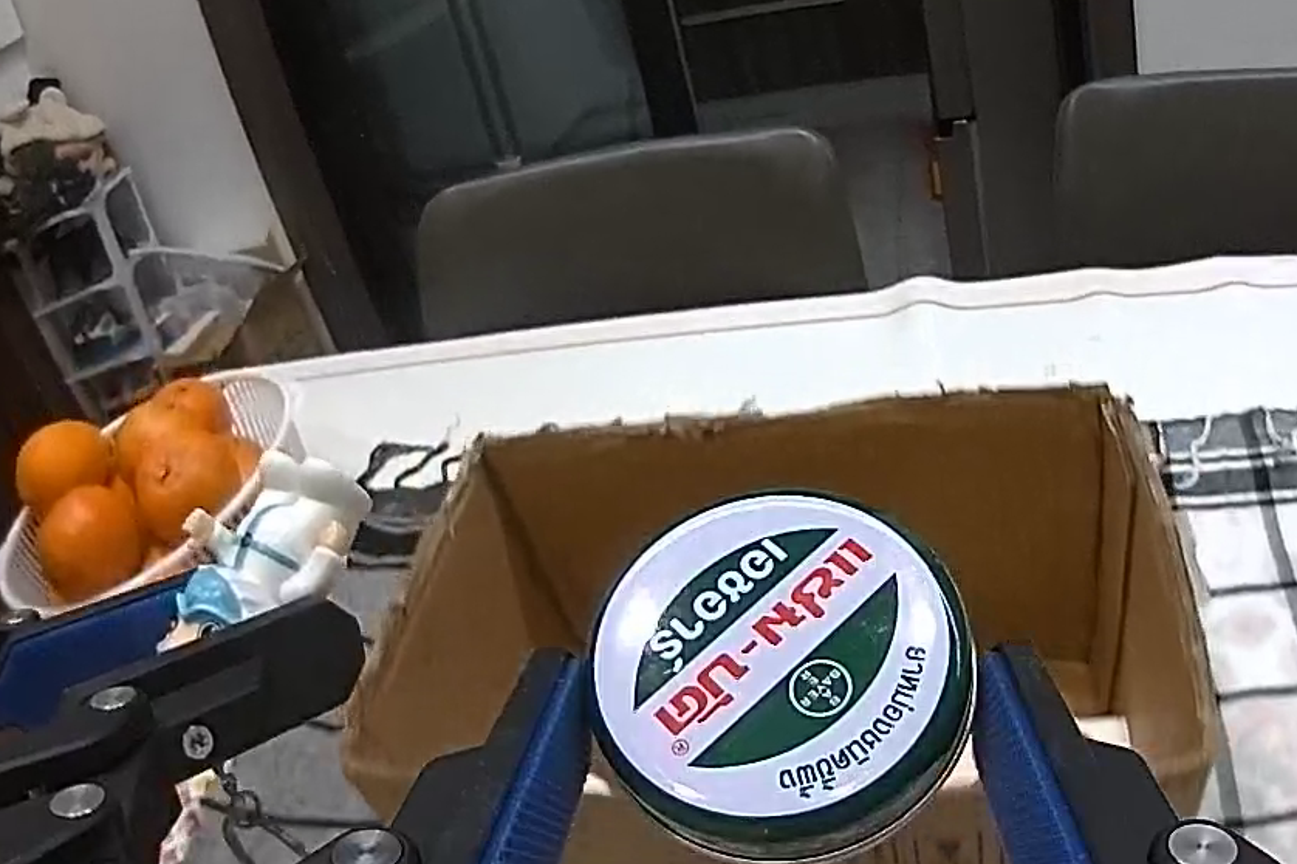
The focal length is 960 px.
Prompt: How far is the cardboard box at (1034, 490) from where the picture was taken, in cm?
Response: Around 32.9 cm

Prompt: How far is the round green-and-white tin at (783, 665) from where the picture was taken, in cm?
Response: Around 10.9 cm

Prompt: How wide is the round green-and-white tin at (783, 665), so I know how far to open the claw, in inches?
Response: Around 1.8 in

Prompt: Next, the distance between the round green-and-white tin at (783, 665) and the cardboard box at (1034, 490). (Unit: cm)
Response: Around 23.8 cm

